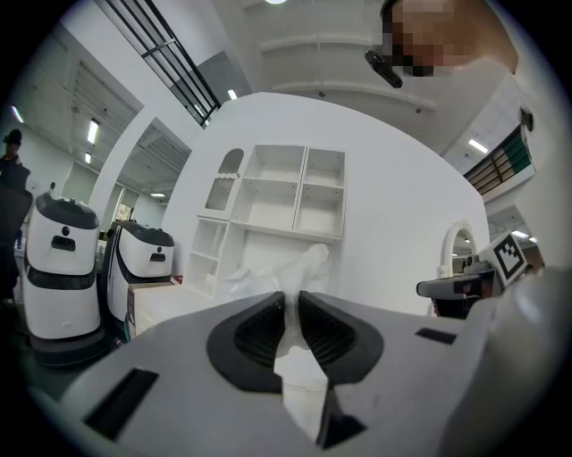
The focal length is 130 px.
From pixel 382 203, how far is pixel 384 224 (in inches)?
6.76

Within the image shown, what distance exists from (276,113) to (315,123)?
580 mm

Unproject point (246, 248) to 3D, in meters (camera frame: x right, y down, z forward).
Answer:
(-0.344, 0.177, 1.079)

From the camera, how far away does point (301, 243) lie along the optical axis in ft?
3.293

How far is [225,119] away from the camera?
1.665 m

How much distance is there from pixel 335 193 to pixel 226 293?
1018 mm

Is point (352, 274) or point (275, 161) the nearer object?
point (352, 274)

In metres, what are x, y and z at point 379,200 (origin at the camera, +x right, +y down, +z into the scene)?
(0.739, -0.218, 0.957)

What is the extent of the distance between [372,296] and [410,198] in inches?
34.42

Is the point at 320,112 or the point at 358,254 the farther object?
the point at 320,112

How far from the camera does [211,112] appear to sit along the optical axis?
1835mm

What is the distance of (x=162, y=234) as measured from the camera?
95.9 cm

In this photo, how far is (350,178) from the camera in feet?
3.434

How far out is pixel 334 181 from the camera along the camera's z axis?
3.422 feet

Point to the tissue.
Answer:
(300, 268)

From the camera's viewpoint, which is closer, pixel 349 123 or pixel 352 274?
pixel 352 274

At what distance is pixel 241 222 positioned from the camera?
2.640 feet

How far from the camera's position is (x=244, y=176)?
34.77 inches
